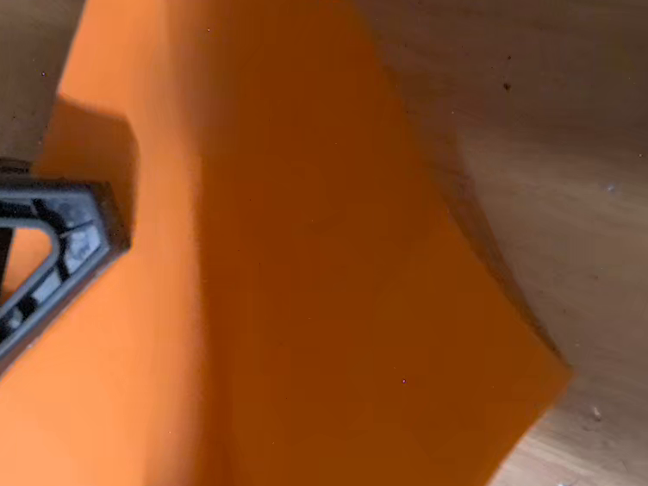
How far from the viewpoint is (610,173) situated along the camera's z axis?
0.182 metres

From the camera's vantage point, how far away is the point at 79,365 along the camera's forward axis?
13.4 centimetres

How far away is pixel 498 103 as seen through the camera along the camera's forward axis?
190mm

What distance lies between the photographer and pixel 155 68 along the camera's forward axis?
110 mm

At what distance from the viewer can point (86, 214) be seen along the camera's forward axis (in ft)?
0.375

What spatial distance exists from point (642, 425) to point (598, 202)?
0.057m

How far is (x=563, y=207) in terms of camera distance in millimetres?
185

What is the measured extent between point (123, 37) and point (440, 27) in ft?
0.372

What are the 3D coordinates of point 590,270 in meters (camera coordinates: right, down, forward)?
(0.071, 0.007, 0.184)

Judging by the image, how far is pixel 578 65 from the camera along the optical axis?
18.3 centimetres

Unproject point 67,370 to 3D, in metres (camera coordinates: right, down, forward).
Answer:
(-0.065, 0.030, 0.136)

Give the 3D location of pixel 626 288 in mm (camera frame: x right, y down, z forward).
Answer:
(78, 11, 181)

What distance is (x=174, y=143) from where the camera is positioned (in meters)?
0.103

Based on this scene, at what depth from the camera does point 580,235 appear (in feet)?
0.604

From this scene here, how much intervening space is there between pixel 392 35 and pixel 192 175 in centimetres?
12.4
